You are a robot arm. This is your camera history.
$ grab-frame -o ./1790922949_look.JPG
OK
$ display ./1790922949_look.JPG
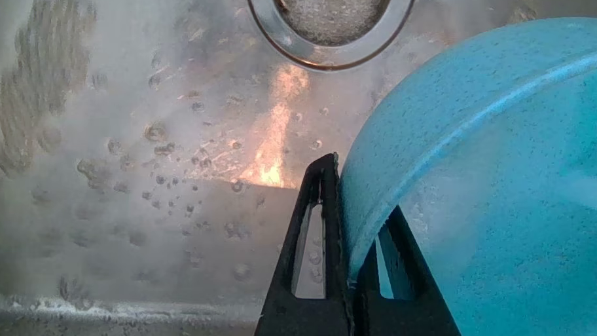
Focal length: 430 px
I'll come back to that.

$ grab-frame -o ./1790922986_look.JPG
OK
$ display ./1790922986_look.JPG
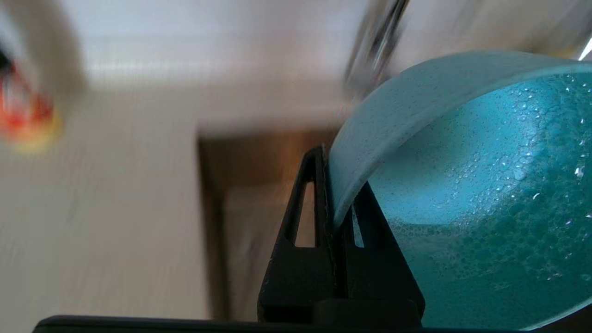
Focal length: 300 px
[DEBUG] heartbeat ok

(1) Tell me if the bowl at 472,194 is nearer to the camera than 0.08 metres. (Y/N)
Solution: N
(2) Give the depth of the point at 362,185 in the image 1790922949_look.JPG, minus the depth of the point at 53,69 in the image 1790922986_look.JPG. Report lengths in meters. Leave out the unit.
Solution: -0.288
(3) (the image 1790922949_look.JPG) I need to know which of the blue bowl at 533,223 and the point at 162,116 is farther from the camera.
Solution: point at 162,116
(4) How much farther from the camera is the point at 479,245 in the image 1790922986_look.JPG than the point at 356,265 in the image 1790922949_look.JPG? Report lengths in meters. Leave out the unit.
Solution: 0.059
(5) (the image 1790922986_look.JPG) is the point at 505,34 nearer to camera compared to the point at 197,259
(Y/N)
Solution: N
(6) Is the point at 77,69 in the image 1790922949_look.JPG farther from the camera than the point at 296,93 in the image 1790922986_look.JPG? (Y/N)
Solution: N
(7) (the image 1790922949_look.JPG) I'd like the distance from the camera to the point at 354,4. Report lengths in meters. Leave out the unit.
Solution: 0.324
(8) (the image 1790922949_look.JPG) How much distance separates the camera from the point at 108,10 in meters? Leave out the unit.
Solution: 0.282
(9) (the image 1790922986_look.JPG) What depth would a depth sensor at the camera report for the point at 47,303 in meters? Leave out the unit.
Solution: 0.277
